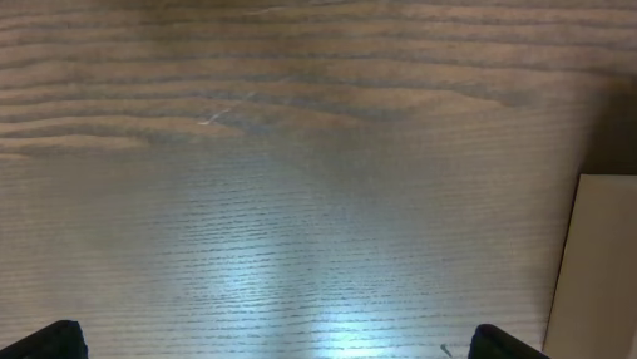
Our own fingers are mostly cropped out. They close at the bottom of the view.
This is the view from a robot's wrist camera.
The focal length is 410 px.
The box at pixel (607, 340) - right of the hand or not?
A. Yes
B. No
A
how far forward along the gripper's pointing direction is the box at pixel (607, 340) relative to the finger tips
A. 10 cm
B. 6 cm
A
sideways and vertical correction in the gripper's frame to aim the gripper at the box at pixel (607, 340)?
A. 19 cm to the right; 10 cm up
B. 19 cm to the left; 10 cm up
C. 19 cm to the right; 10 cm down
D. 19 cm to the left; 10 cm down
C
